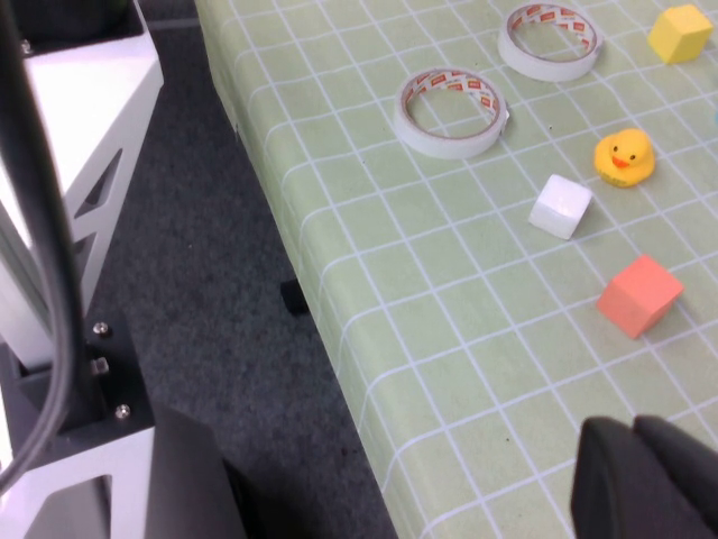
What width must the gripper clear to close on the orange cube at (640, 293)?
My estimate is 50mm.
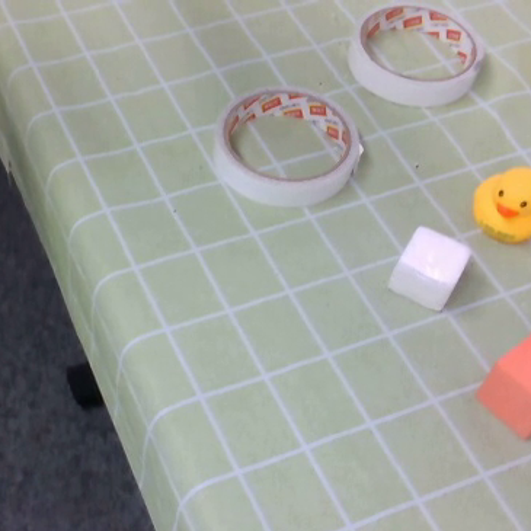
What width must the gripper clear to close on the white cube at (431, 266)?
My estimate is 34mm.
